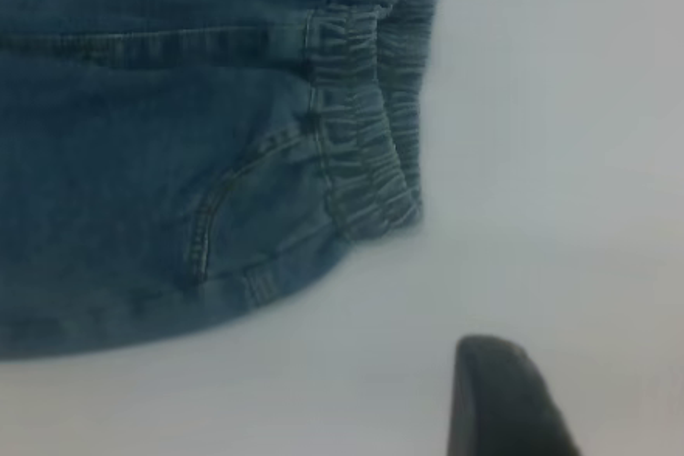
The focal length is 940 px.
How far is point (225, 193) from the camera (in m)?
0.51
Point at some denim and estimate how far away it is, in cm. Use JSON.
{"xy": [110, 110], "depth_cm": 55.6}
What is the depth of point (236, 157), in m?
0.53
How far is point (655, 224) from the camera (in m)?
0.48
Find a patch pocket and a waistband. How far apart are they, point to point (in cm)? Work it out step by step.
Patch pocket: at (266, 203), depth ≈ 50.4 cm
Waistband: at (369, 36), depth ≈ 55.4 cm
Offset in the image plane ≈ 11.4 cm
Depth offset = 55.4 − 50.4 = 5.0 cm
Straight-line distance = √(offset in the image plane² + depth offset²) = √(11.4² + 5.0²) = 12.4 cm
